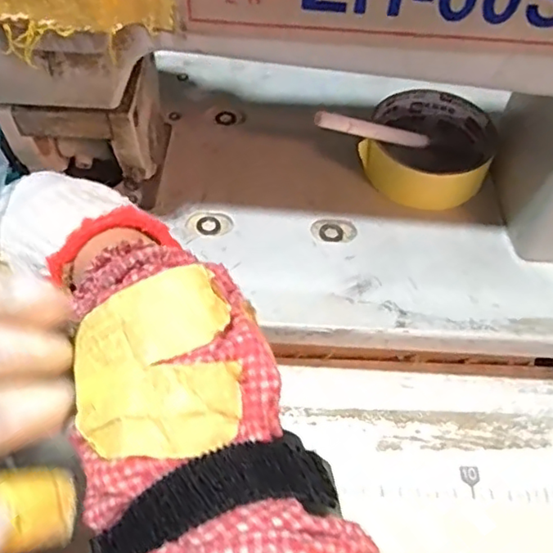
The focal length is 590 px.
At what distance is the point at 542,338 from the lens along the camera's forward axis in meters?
0.323

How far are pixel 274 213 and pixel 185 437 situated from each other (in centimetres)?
20.4

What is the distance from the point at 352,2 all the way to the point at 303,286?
154mm

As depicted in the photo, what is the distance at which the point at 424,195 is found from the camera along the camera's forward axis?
36.6cm

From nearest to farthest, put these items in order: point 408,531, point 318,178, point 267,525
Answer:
1. point 267,525
2. point 408,531
3. point 318,178

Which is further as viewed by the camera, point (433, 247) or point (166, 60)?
point (166, 60)

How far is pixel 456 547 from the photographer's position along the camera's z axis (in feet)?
1.002

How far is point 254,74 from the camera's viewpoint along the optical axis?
1.463ft

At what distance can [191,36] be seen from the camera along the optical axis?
0.828ft

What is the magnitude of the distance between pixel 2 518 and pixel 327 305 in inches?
7.78

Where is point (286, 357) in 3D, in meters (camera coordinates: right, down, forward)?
(0.006, 0.051, 0.372)

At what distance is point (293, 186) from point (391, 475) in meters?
0.185

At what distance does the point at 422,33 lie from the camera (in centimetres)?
24.5

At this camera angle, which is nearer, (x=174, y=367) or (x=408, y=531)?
(x=174, y=367)

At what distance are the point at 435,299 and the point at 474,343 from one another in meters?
0.032

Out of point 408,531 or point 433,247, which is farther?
point 433,247

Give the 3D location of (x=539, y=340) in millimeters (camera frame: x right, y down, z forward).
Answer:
(143, 35, 322)

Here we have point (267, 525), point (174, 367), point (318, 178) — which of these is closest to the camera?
point (267, 525)

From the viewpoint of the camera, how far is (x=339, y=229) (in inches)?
14.40

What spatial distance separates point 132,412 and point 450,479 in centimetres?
21.0

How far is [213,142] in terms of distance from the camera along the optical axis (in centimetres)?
40.1

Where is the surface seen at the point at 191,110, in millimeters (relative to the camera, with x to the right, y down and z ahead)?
(-61, -118, 422)

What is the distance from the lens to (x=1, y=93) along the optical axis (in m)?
0.288
